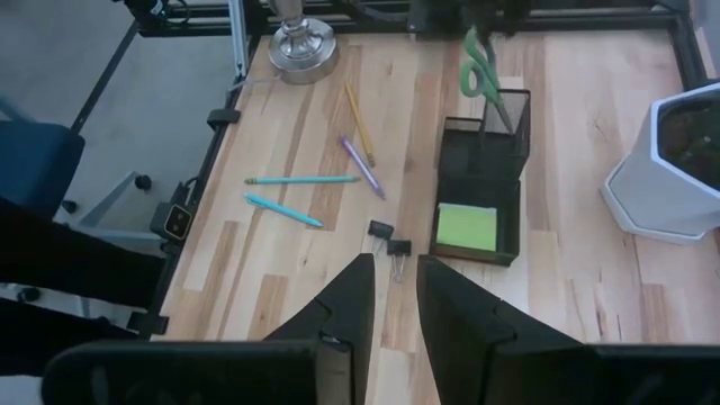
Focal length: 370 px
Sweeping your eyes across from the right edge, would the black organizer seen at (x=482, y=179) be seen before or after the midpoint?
Before.
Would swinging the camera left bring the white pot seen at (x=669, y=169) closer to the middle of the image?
No.
